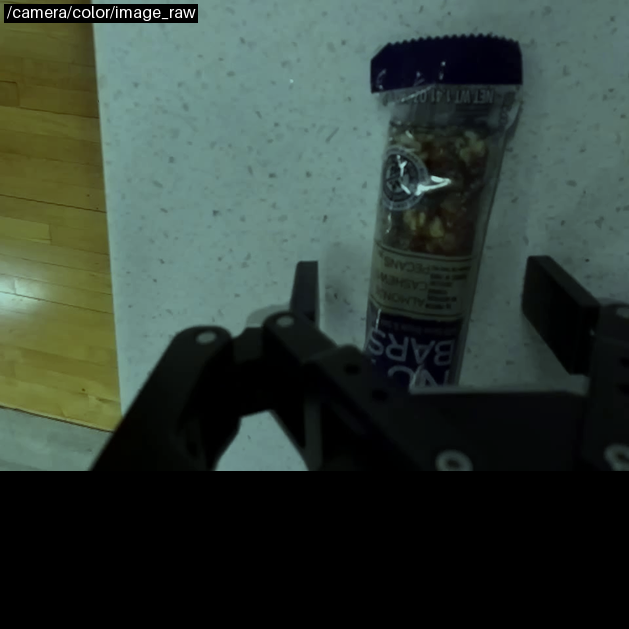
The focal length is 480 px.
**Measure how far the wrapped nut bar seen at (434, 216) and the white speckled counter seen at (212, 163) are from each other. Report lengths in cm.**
8.5

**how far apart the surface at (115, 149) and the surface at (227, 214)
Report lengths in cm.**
5.0

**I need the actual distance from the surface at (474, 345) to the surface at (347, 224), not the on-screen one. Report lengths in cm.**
6.7

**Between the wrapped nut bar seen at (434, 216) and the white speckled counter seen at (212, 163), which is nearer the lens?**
wrapped nut bar

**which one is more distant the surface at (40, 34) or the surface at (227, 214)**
surface at (40, 34)

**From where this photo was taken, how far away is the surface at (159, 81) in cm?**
17.5

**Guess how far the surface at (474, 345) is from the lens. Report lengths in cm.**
18.1

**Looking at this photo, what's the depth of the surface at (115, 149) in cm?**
18.8

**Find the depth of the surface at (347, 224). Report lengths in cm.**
17.6

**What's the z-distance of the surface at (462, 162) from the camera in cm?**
14.3

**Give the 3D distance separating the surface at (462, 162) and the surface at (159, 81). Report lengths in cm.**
11.1

